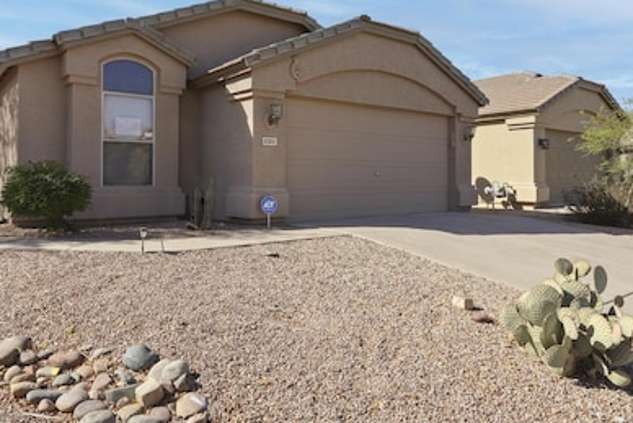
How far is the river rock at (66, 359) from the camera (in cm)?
441.0
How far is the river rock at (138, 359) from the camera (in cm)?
434.4
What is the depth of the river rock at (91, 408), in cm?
380.5
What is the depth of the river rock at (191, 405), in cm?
375.1
